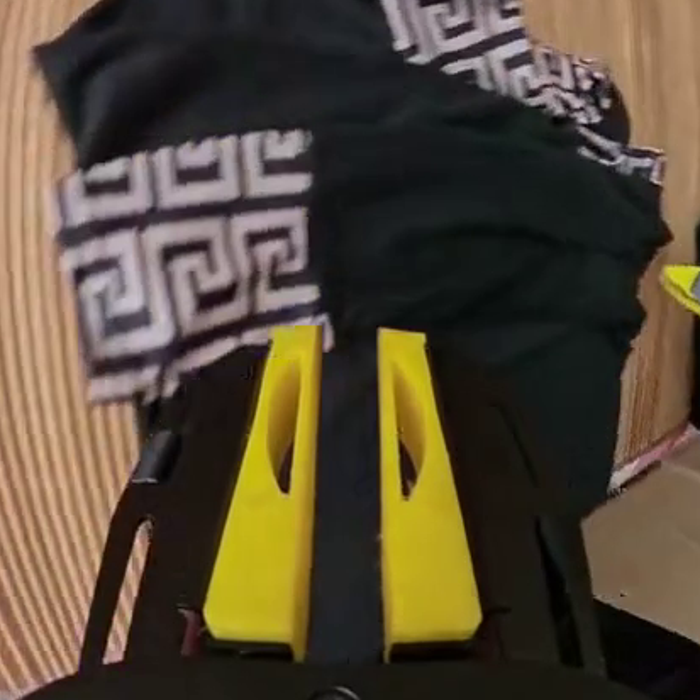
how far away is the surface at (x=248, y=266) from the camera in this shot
9.1 inches
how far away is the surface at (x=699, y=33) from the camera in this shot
18.8 inches
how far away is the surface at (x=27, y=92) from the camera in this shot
6.9 inches
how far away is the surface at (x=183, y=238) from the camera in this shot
8.3 inches
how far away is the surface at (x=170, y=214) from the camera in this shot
8.2 inches
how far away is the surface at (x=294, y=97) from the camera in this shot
8.8 inches
